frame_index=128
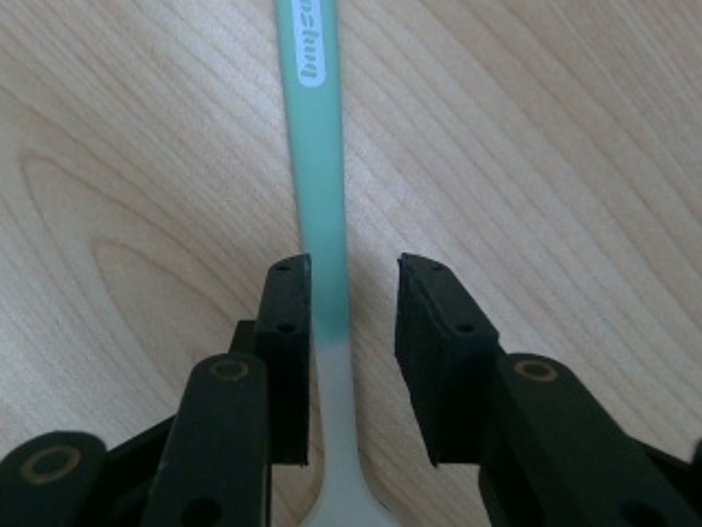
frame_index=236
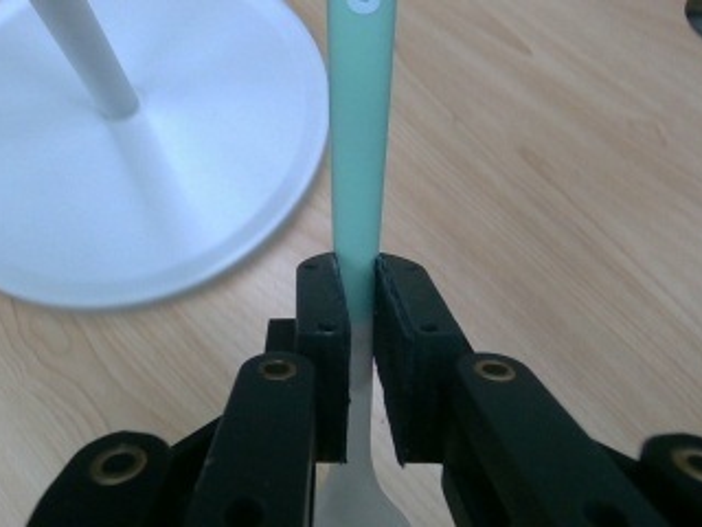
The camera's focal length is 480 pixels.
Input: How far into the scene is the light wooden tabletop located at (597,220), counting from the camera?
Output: Around 238 mm.
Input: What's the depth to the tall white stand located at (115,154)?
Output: Close to 218 mm.
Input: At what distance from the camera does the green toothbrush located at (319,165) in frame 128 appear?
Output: Roughly 122 mm from the viewpoint.
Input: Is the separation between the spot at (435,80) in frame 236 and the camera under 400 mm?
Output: Yep
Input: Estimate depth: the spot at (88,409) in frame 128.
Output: Maybe 121 mm.
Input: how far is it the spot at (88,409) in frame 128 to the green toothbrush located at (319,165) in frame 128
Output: Close to 88 mm.
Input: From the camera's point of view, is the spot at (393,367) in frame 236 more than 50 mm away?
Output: Yep
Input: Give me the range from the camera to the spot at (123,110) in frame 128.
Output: It's 119 mm away.
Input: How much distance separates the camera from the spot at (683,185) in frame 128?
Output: Close to 138 mm.
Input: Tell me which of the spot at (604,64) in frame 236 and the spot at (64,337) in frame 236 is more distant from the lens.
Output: The spot at (604,64) in frame 236 is further.
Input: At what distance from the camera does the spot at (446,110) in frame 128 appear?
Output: It's roughly 129 mm from the lens.
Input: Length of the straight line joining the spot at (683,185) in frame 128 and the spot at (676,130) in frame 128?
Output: I get 15 mm.
